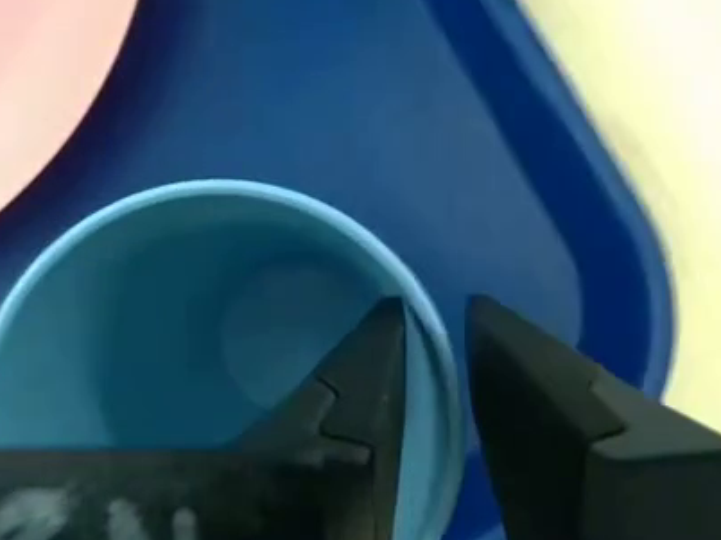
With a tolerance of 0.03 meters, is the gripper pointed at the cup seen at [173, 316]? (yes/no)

no

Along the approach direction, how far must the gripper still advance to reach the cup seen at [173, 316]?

3.2 centimeters

